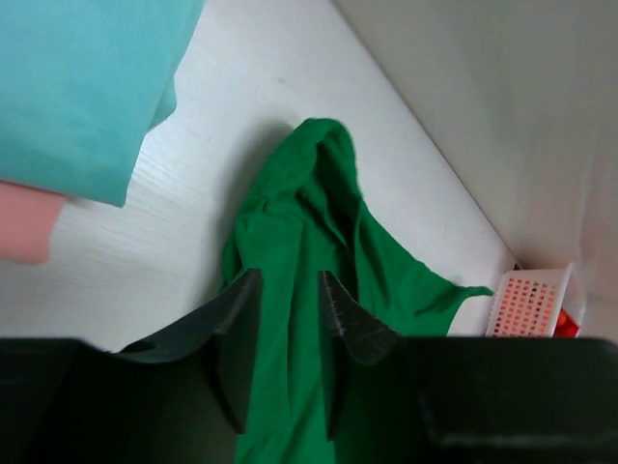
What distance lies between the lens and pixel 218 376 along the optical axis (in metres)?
0.077

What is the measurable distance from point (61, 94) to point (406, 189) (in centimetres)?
34.3

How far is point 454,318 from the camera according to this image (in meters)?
0.563

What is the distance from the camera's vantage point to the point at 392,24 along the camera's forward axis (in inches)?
12.11

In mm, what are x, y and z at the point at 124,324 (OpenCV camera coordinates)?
(-106, 53, 224)

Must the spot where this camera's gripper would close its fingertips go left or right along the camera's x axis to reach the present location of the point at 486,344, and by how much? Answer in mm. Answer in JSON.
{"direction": "right", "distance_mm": 22}

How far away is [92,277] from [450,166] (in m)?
0.422

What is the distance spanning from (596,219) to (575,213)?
1.00 inches

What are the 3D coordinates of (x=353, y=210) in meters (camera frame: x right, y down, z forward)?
(0.044, -0.021, 0.317)

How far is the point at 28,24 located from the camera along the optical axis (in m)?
0.126

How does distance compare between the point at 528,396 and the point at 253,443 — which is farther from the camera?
the point at 253,443

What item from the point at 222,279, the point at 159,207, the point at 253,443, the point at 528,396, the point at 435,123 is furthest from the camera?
the point at 435,123

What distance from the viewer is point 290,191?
0.275m

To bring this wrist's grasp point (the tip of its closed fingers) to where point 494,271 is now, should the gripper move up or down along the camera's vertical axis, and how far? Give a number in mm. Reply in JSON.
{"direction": "down", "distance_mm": 45}

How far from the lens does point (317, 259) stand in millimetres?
325

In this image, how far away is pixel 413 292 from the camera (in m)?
0.452

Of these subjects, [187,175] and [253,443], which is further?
[253,443]

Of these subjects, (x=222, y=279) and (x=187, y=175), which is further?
(x=222, y=279)

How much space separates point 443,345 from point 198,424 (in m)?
0.049

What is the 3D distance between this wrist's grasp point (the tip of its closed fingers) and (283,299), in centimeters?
15.8

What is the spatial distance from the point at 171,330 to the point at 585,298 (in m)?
0.933

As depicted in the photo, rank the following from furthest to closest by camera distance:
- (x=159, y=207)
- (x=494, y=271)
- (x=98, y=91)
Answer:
(x=494, y=271) > (x=159, y=207) > (x=98, y=91)

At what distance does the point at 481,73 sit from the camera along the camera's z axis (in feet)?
1.051

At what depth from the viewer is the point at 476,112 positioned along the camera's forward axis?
0.370 metres

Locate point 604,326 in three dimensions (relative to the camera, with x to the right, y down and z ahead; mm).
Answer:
(624, 186, 771)

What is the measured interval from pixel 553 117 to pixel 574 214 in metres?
0.206

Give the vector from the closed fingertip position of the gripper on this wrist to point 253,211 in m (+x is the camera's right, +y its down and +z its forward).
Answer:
(-0.027, -0.033, 0.103)
